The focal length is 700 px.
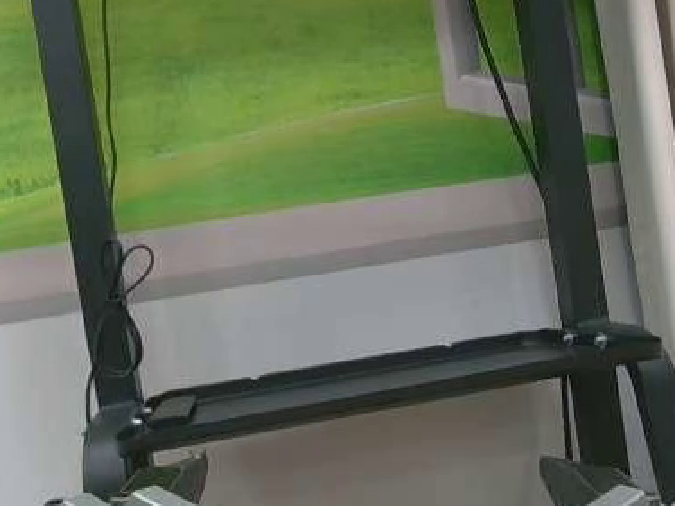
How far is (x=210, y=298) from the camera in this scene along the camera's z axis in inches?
34.11

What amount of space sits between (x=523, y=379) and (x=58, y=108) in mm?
523

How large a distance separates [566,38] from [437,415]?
0.474 m

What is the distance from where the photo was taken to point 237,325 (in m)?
0.868

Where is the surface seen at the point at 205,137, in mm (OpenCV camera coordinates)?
(-161, -141, 874)

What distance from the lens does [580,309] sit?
2.602ft

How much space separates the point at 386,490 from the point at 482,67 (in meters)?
0.555

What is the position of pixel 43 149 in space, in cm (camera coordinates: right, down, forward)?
(-35.2, -12.3, 85.4)

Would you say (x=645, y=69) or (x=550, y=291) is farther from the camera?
(x=550, y=291)

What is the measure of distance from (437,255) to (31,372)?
1.706ft

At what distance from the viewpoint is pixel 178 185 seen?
2.849ft

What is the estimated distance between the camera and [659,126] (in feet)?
2.636

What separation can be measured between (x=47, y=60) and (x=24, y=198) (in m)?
0.201

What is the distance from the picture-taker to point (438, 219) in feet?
2.953

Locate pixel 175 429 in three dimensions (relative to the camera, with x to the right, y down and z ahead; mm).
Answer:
(-134, 147, 572)

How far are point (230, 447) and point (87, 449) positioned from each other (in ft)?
0.900

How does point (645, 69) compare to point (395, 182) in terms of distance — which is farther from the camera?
point (395, 182)

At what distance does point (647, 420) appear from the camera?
2.192 ft

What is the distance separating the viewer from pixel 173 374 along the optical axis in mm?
858

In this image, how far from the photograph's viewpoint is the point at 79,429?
0.841 metres
